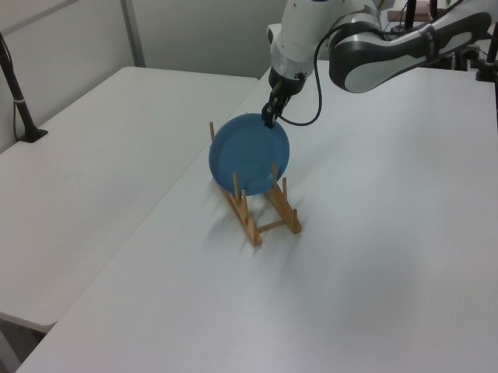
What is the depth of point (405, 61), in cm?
77.6
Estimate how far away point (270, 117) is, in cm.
98.7
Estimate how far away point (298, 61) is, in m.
0.865
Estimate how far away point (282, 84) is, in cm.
93.2
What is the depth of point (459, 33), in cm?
74.7
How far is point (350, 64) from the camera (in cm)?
77.3
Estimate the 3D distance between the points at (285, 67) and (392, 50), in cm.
20.4
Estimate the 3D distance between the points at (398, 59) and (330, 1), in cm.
14.4
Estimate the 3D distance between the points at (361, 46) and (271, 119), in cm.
27.5
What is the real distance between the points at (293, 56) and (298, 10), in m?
0.093
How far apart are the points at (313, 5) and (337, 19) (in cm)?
6.9
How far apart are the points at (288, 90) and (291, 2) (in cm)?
19.0
